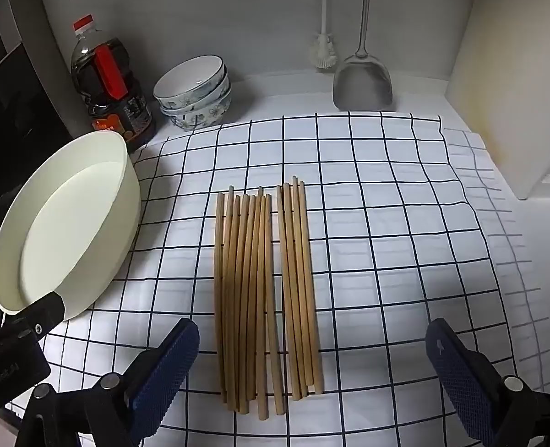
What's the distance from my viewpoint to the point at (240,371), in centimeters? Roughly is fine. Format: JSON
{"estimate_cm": 23}
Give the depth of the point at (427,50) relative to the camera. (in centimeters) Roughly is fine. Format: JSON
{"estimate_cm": 39}
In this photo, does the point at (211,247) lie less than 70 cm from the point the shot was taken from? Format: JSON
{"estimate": true}
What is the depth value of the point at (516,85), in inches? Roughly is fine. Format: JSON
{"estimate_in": 10}
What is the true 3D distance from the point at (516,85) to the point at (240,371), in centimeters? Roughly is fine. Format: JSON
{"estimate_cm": 50}
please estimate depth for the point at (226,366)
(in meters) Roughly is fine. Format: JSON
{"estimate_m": 0.23}
